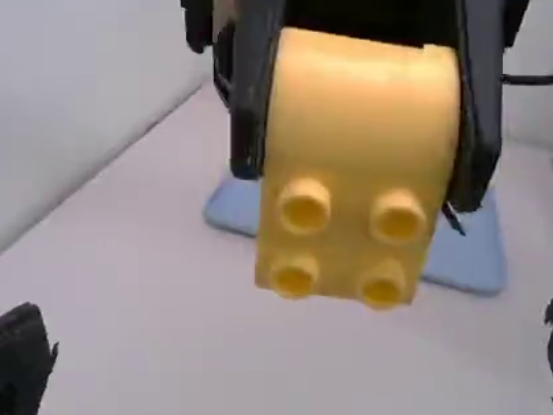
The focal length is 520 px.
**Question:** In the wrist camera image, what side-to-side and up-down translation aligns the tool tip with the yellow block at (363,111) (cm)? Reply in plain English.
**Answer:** The offset is 1.0 cm to the right and 4.0 cm up.

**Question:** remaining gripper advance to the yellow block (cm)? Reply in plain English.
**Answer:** About 0.7 cm along the axis.

